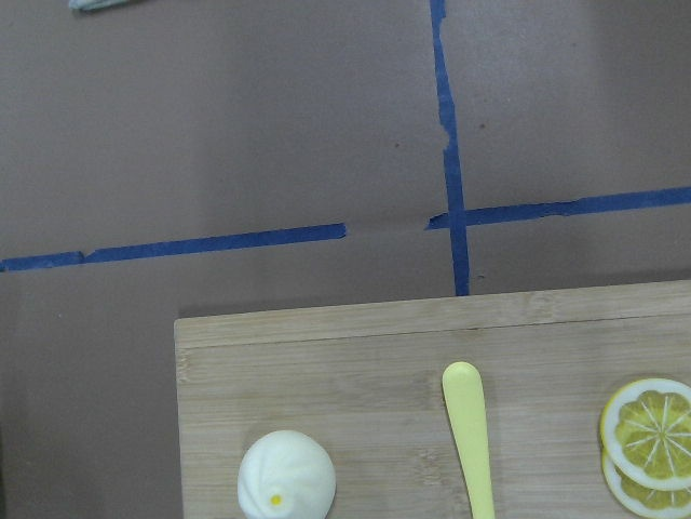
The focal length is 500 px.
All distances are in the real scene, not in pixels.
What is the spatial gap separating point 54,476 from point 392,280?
28.3 centimetres

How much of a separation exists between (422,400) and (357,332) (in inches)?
2.21

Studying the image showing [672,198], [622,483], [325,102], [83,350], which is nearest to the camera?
[622,483]

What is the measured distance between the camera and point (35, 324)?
369 millimetres

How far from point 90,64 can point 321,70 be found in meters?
0.178

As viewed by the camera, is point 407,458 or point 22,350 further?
point 22,350

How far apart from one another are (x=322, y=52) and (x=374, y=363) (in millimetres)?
210

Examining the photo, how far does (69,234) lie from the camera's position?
1.205ft

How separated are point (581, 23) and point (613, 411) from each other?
0.232 m

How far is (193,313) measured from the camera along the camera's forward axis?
0.347 metres

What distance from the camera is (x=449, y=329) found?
30.0cm

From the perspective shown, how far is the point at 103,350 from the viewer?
35.8 centimetres

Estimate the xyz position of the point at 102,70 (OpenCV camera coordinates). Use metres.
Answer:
(-0.182, -0.139, 0.370)

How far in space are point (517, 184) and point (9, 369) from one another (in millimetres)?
385

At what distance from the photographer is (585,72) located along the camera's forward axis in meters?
0.307

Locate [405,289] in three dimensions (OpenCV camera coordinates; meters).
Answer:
(0.038, 0.020, 0.321)

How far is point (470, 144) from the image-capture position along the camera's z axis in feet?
1.043

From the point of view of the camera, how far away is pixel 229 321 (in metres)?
0.327

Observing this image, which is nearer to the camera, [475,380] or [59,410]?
[475,380]

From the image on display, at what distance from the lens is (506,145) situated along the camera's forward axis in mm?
314

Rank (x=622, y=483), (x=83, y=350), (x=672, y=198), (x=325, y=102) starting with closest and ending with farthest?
(x=622, y=483) < (x=672, y=198) < (x=325, y=102) < (x=83, y=350)

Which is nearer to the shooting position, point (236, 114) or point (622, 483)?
point (622, 483)

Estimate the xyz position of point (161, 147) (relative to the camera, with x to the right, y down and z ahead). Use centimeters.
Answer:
(-13.3, -7.9, 35.8)
